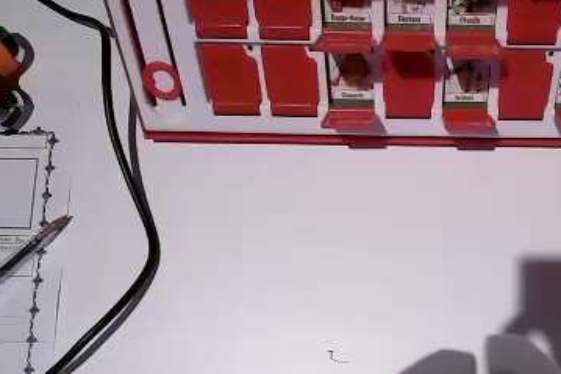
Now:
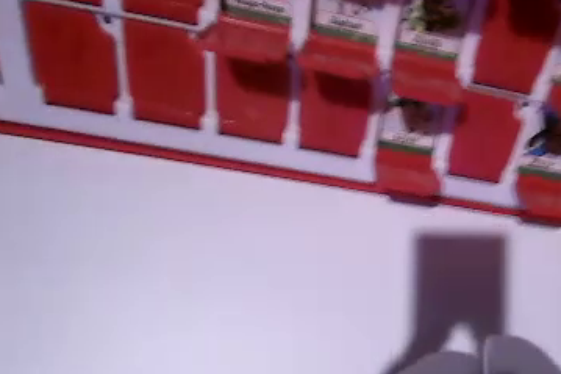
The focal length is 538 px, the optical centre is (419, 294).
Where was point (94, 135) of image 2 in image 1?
[248, 132]
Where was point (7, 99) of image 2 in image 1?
[189, 115]
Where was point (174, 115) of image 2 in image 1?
[299, 108]
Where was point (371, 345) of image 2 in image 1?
[457, 261]
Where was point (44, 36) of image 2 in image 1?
[212, 67]
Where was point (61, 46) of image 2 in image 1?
[223, 71]
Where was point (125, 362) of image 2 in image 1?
[286, 289]
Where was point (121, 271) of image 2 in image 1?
[275, 227]
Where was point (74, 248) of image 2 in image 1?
[242, 214]
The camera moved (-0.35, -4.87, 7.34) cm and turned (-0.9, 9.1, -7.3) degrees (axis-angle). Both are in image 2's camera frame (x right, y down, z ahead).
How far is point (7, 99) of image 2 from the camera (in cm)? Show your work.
Same point in image 1: (189, 115)
Lens distortion: small
With the camera's turn undone = (189, 115) rotated by (0.9, -9.1, 7.3) degrees = (107, 54)
Shift in x = 107 - 7 = 100 px
Pixels from centre = 107 - 419 = -312 px
Depth = (focal length * move right - pixels from centre * move ahead) / shift = (538 * (-0.35) - (-312) * 7.34) / 100 = (-188.3 - (-2290.08)) / 100 = 2101.78 / 100 = 21.0 cm
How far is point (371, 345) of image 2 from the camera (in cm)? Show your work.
Same point in image 1: (457, 261)
Lens distortion: small
With the camera's turn undone = (457, 261) rotated by (0.9, -9.1, 7.3) degrees = (376, 252)
Shift in y = 252 - 345 = -93 px
Pixels from centre = 252 - 294 = -42 px
Depth = (focal length * move down - pixels from centre * move ahead) / shift = (538 * (-4.87) - (-42) * 7.34) / (-93) = (-2620.06 - (-308.28)) / (-93) = -2311.78 / (-93) = 24.9 cm
